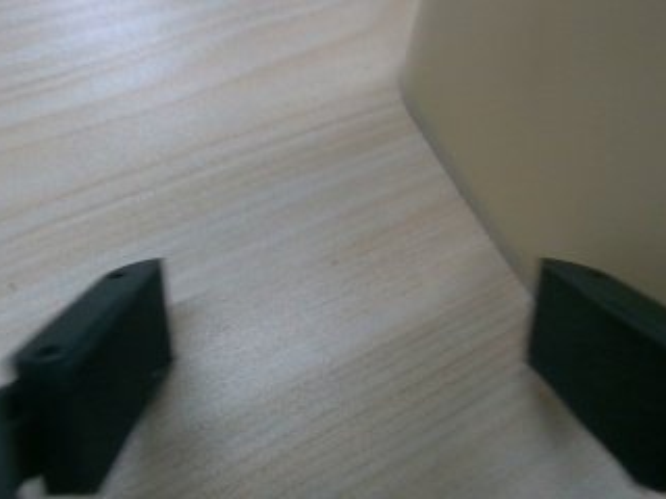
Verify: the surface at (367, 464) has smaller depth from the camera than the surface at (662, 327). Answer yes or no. no
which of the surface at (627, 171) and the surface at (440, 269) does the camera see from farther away the surface at (440, 269)
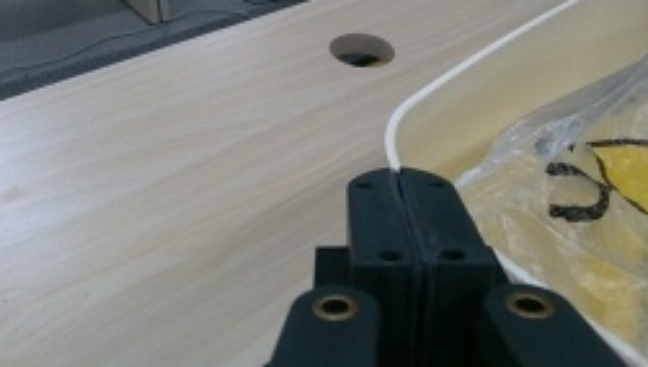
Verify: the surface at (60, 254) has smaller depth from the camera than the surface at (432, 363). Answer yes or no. no
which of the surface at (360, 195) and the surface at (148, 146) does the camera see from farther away the surface at (148, 146)
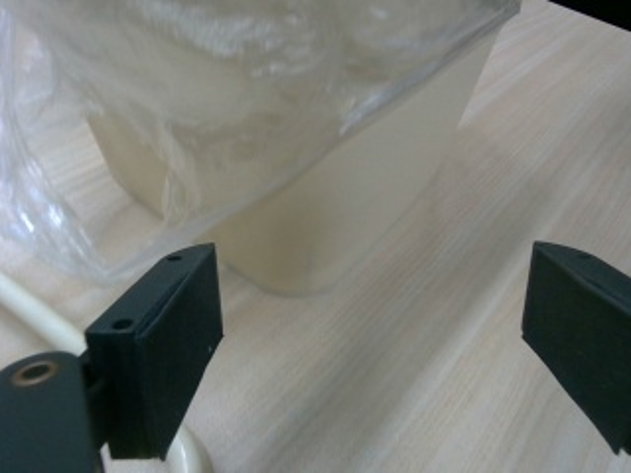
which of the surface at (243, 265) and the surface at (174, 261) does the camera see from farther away the surface at (243, 265)
